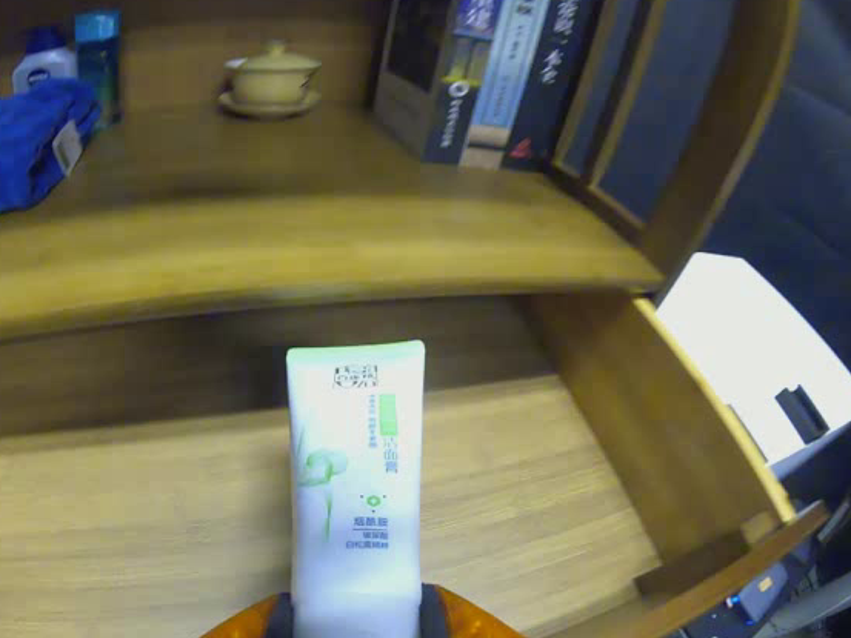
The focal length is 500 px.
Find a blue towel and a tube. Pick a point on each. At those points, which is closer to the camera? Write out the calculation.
Blue towel: pixel (0, 165), depth ~ 20.6 cm
Tube: pixel (350, 385), depth ~ 15.4 cm
Comparison: 15.4 < 20.6
Answer: tube
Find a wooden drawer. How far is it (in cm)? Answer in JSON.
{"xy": [28, 500], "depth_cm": 23.9}
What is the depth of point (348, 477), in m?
0.14
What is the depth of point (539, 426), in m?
0.34
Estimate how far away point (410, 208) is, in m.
0.29
